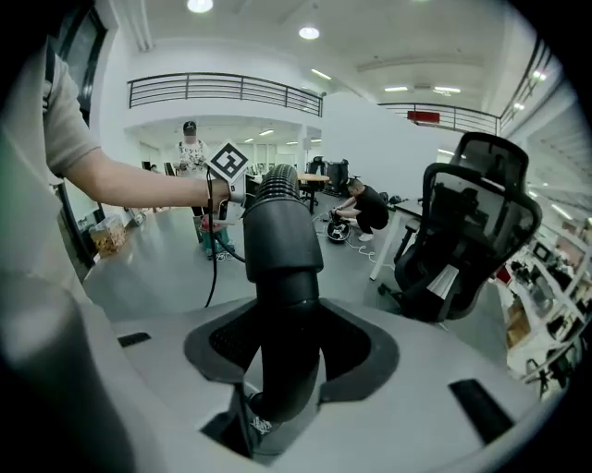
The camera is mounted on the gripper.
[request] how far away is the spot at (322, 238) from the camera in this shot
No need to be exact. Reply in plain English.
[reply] 2.0 metres from the camera.
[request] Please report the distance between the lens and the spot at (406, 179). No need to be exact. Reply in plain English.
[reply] 3.0 metres, roughly.
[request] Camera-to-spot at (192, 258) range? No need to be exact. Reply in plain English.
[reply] 1.5 metres, roughly.
